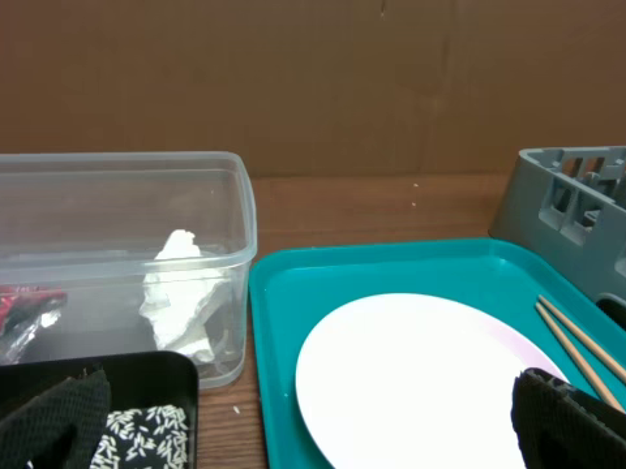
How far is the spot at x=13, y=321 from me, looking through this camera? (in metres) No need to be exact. ~0.24 metres.
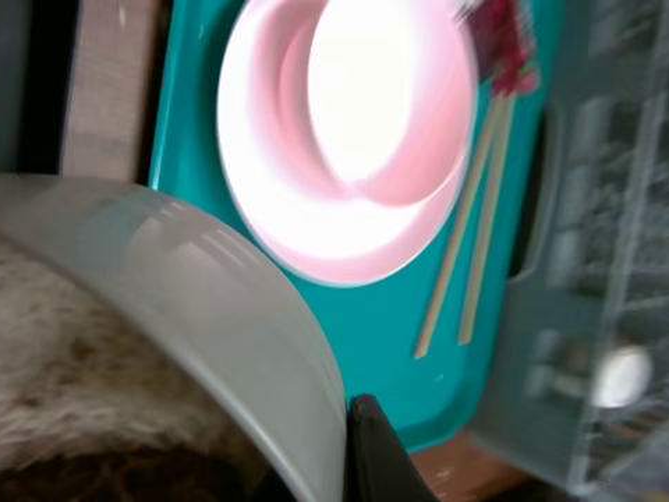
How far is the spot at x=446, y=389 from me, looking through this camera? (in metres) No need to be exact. ~0.39 metres.
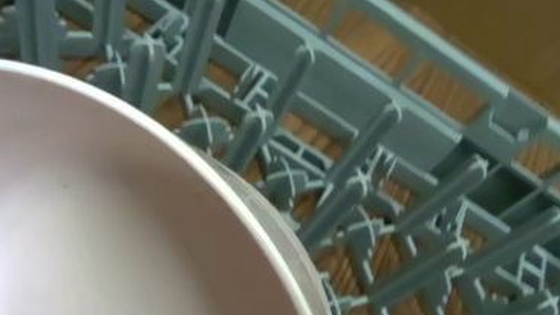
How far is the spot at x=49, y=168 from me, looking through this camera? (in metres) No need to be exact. ~0.12 metres.
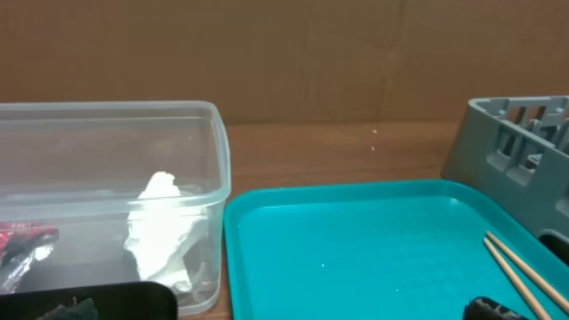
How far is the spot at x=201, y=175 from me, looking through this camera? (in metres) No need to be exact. ~0.42 metres.
